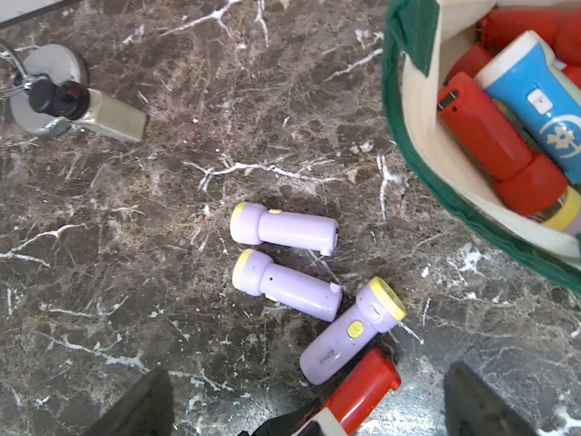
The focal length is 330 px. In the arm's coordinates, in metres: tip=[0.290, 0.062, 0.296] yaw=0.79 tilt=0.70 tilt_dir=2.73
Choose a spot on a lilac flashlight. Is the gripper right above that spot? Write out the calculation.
Lilac flashlight: pixel (376, 311)
Where the gripper would land: (380, 297)
Offset right in the picture ≈ -0.004 m
Offset up in the picture ≈ -0.012 m
Picture right, in the arm's axes = (cos(yaw), sin(yaw)) = (cos(0.79), sin(0.79)) = (0.704, 0.710)
Picture up, in the arm's axes = (-sin(yaw), cos(yaw)) = (-0.710, 0.704)
Move = offset right × picture right + offset up × picture up = -0.004 × (0.704, 0.710) + (-0.012) × (-0.710, 0.704) = (0.006, -0.011) m
Target = tip + move = (0.290, 0.062) + (0.006, -0.011) = (0.296, 0.051) m
Distance to move = √(0.006² + (-0.011)²) = 0.013 m
Lined up (within 0.02 m)? 0.013 < 0.02, so yes
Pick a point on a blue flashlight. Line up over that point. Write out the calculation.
Blue flashlight: pixel (521, 80)
Where the gripper would land: (380, 297)
Offset right in the picture ≈ 0.117 m
Offset up in the picture ≈ 0.161 m
Picture right, in the arm's axes = (cos(yaw), sin(yaw)) = (cos(0.79), sin(0.79)) = (0.704, 0.710)
Picture up, in the arm's axes = (-sin(yaw), cos(yaw)) = (-0.710, 0.704)
Move = offset right × picture right + offset up × picture up = 0.117 × (0.704, 0.710) + 0.161 × (-0.710, 0.704) = (-0.032, 0.196) m
Target = tip + move = (0.290, 0.062) + (-0.032, 0.196) = (0.258, 0.258) m
Distance to move = √((-0.032)² + 0.196²) = 0.199 m
Lined up already (within 0.02 m)? 0.199 ≥ 0.02, so no
